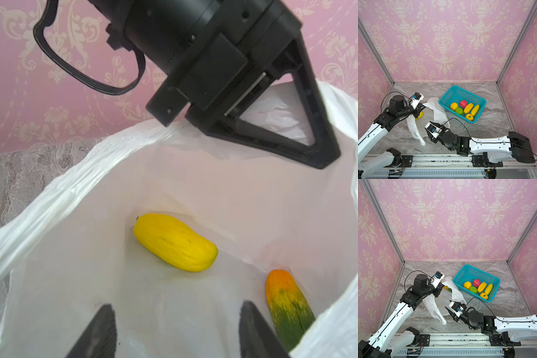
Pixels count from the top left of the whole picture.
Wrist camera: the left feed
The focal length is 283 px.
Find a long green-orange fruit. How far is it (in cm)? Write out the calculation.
Position in the image: (288, 312)
Edge pixels: (271, 315), (305, 298)
Size in the image = √((305 − 271)² + (315 − 298)²) = 38 px
Physical size ≈ 4.7 cm
Depth = focal length × physical size ÷ size in the image = 283 × 4.7 ÷ 38 = 35.0 cm
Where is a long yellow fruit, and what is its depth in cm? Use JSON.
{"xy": [175, 242], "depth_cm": 39.2}
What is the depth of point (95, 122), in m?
0.689
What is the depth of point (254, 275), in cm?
42.5
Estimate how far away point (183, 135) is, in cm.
17.3
